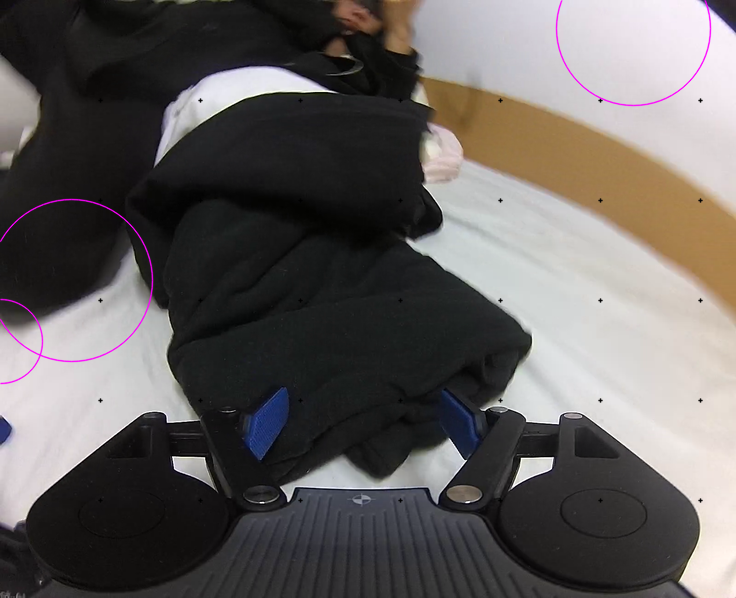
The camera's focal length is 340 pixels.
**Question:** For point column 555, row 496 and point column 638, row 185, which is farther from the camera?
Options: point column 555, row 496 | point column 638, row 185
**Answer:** point column 638, row 185

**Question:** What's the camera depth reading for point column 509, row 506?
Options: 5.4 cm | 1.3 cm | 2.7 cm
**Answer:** 5.4 cm

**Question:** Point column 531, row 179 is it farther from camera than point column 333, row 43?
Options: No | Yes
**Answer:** Yes

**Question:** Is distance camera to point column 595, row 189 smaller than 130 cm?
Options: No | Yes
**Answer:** Yes

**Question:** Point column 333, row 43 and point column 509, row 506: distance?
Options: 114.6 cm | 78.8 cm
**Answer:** 78.8 cm

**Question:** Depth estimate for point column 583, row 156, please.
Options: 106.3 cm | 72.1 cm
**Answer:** 72.1 cm

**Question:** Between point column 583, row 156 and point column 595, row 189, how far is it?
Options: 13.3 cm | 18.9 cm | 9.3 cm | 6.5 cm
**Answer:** 9.3 cm

